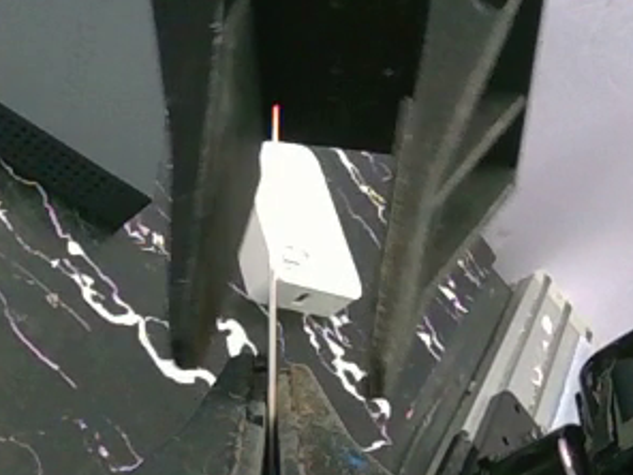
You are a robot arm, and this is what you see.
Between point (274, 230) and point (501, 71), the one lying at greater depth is point (274, 230).
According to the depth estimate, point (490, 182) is 9.0 inches from the camera.
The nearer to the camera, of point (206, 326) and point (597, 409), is point (206, 326).
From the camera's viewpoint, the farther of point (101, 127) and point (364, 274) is point (364, 274).
